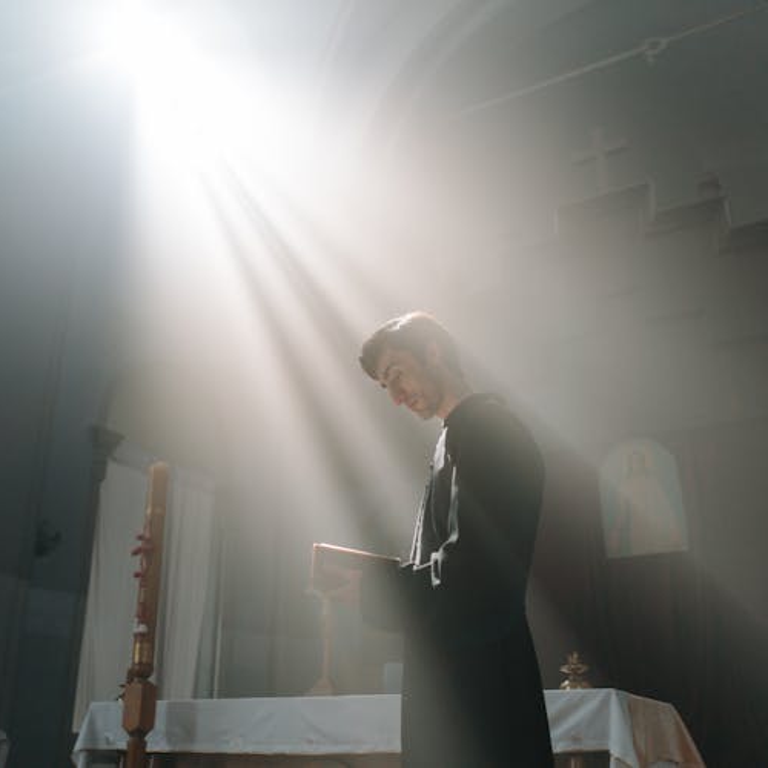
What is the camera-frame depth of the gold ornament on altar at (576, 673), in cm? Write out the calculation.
Opposite edges: (574, 651), (574, 689)
Real size parallel to the image plane ≈ 17.1 cm
Size in the image = 689 − 651 = 38 px
Focal length ≈ 870 px
Depth = focal length × real size / size in the image = 870 × 17.1 / 38 = 391.5 cm
